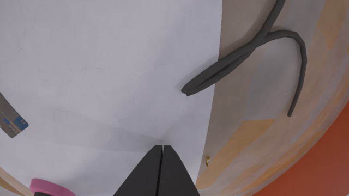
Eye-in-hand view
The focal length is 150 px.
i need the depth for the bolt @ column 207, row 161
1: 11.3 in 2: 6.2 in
2
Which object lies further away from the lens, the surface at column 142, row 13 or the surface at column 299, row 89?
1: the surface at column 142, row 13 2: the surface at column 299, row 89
2
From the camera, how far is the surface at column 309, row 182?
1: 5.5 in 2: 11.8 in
2
